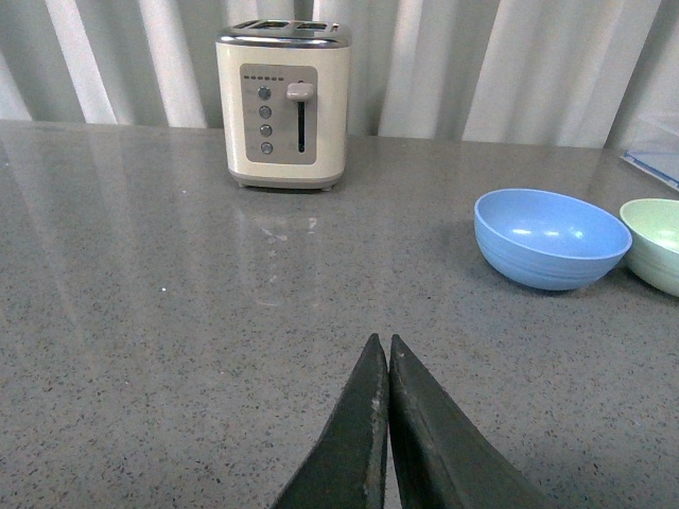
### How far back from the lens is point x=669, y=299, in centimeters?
approx. 38.3 centimeters

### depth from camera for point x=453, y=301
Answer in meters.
approx. 0.368 meters

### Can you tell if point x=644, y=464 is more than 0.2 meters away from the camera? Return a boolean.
true

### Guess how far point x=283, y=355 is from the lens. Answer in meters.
approx. 0.307 meters

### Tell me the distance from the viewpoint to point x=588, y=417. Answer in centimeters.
approx. 27.1 centimeters

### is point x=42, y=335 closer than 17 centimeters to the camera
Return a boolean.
false

